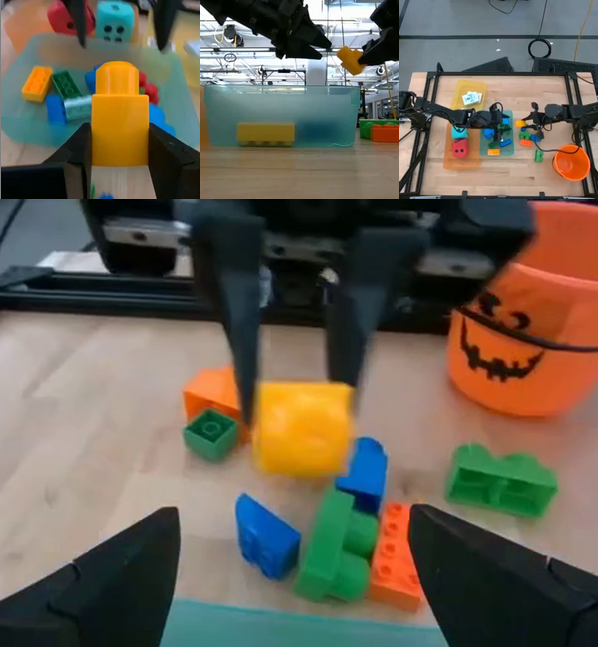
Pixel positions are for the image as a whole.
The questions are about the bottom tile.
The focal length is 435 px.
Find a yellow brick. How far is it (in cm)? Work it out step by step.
Position in the image: (304, 429)
Endpoints: (253, 429), (352, 429)
Span in the image = 352 - 253 = 99 px
Physical span ≈ 3.1 cm
Distance = focal length · physical span / span in the image = 435 · 3.1 / 99 = 13.6 cm
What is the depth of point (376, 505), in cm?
28.2
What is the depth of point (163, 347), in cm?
46.0
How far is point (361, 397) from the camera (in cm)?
39.6
